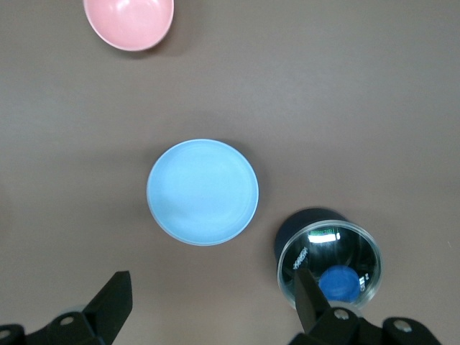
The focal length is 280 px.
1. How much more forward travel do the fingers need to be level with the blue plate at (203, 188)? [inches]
13.8 in
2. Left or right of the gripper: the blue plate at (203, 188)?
left
